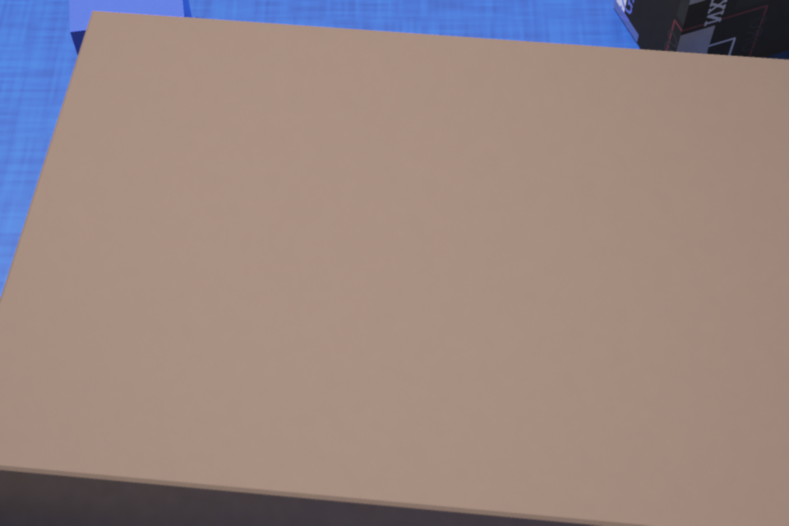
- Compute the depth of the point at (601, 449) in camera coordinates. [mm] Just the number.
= 284
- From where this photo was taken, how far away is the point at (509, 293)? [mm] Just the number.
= 307
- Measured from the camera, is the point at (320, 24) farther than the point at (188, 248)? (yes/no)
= yes
